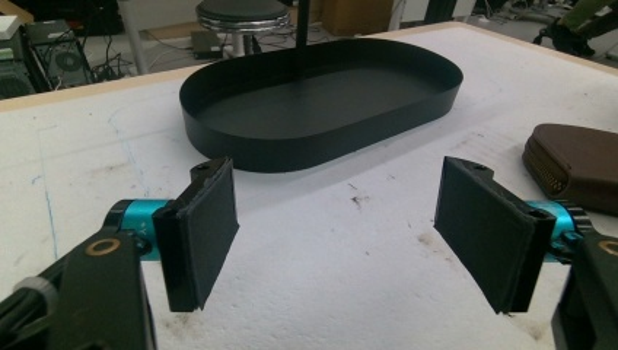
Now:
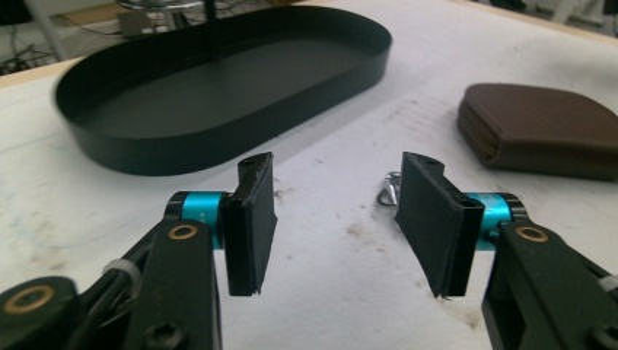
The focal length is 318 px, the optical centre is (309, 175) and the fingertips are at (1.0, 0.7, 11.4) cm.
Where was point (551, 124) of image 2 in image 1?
out of view
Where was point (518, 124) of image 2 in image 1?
[588, 164]
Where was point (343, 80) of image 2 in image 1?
[414, 109]
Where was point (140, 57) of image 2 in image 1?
[237, 72]
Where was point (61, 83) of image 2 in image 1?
[183, 87]
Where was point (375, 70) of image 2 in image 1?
[444, 103]
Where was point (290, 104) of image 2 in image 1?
[370, 124]
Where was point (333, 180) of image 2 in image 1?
[404, 194]
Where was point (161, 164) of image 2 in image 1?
[257, 161]
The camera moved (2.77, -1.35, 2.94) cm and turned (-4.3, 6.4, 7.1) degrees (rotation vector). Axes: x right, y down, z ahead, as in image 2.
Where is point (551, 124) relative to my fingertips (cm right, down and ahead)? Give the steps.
In image 1: out of view, so can't triangulate
Estimated depth ≈ 21.2 cm
Right of the camera ≈ 16.4 cm
Down from the camera ≈ -3.4 cm
Offset = (right, down, depth) − fingertips = (16.4, -3.4, 21.2) − (1.0, 0.7, 11.4) = (15.4, -4.1, 9.8) cm
Is that point where the fingertips would close? no
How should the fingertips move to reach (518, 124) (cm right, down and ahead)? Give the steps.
In image 1: (588, 164)
Lens distortion: small
With the camera's turn undone = (588, 164) rotated by (4.3, -6.4, -7.1) degrees = (528, 112)
Disparity in y = 112 − 124 = -12 px
Pixels from centre = 112 − 175 = -63 px
Depth = (focal length × move down − pixels from centre × move ahead) / disparity = (318 × (-1.35) − (-63) × 2.94) / (-12) = (-429.3 − (-185.22)) / (-12) = -244.08 / (-12) = 20.3 cm
Right of the camera ≈ 13.5 cm
Down from the camera ≈ -3.3 cm
Offset = (right, down, depth) − fingertips = (13.5, -3.3, 20.3) − (1.0, 0.7, 11.4) = (12.5, -4.0, 8.9) cm
Is that point where the fingertips would close? no
